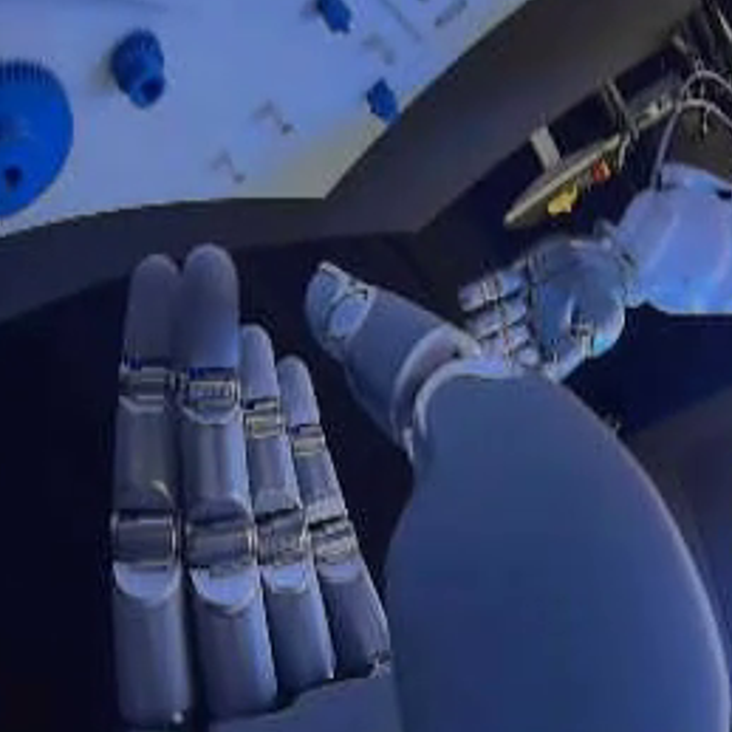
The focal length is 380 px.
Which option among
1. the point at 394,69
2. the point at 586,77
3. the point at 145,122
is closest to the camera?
the point at 145,122

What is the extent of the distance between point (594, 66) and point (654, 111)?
961 mm

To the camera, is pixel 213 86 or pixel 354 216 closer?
pixel 213 86

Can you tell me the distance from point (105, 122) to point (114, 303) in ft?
0.53

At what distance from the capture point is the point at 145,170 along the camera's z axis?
0.20 m

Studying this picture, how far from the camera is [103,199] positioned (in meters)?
0.19

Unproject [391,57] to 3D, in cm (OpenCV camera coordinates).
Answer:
(1.5, -18.4, 25.5)

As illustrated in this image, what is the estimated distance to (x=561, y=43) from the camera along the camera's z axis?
1.139 ft

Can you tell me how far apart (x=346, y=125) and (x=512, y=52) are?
184 mm

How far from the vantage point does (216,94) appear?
19.1cm

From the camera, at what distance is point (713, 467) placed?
64.31 inches

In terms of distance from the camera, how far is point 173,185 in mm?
230

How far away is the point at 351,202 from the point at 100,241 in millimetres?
307

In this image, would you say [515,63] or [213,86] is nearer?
[213,86]

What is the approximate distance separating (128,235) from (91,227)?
1.39 inches

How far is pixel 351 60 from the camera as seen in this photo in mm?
236

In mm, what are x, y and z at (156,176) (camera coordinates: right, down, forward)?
(-129, -97, 212)

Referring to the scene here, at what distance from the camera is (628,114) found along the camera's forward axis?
3.435 feet

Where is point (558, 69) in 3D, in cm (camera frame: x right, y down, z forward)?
(23.3, -31.6, 40.7)

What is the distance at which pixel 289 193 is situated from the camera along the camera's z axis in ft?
1.14

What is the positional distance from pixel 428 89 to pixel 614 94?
4.095ft

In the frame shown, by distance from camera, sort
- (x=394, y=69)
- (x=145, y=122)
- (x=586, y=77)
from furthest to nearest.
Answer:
(x=586, y=77) > (x=394, y=69) > (x=145, y=122)
